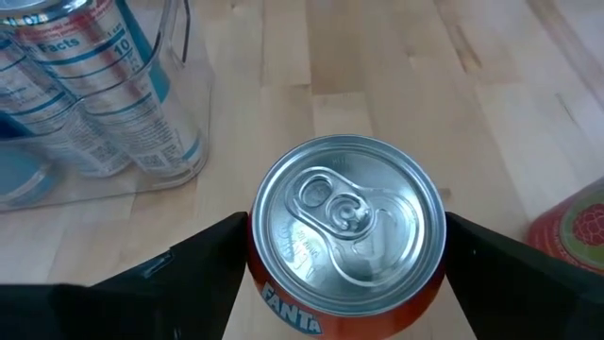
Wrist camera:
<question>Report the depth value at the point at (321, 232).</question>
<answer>8.9 centimeters</answer>
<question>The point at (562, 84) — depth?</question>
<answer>26.3 centimeters</answer>
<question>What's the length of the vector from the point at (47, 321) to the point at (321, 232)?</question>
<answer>6.4 centimeters</answer>
